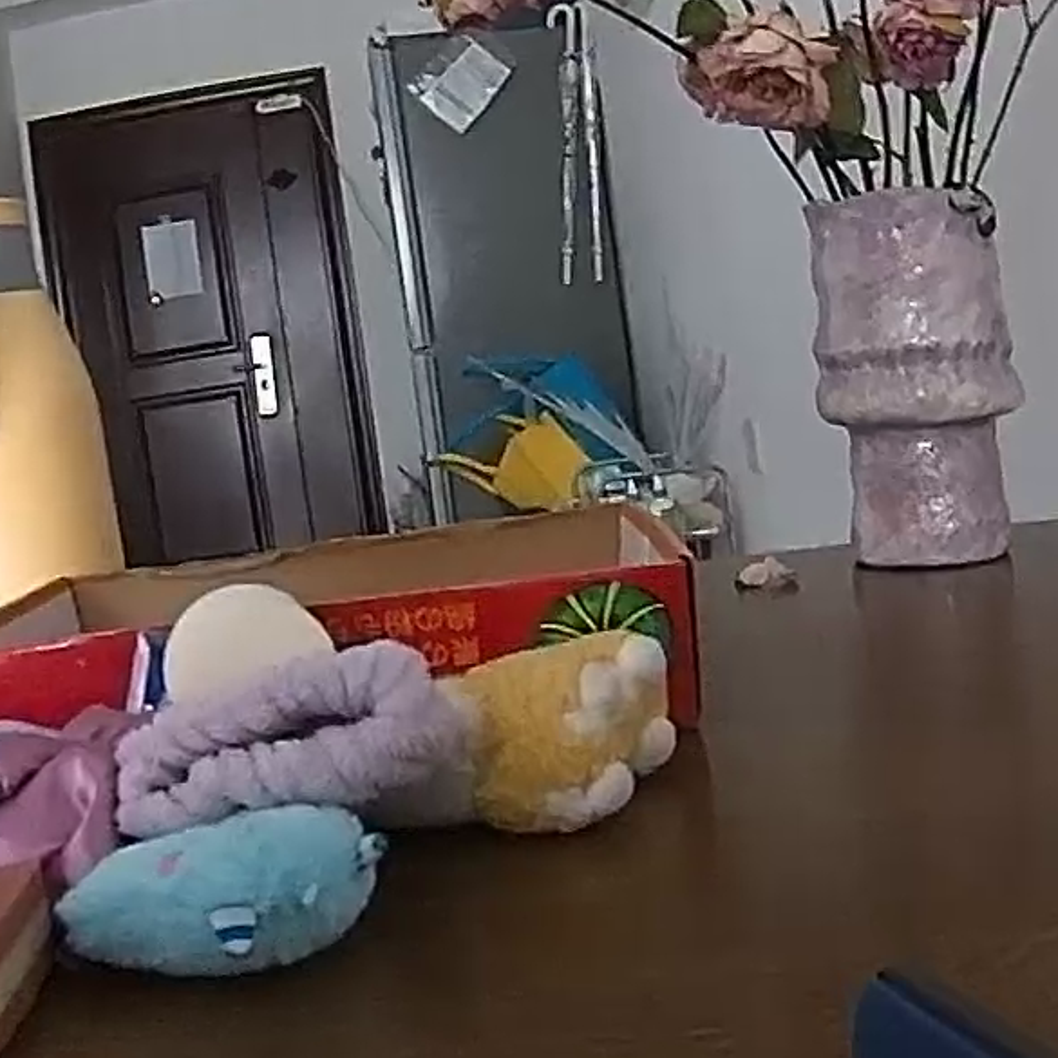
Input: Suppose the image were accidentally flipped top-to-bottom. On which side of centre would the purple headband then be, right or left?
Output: left
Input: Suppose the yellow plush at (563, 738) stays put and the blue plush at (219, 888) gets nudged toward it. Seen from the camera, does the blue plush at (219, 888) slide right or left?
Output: right
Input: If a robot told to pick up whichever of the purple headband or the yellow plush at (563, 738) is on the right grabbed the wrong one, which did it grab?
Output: the purple headband
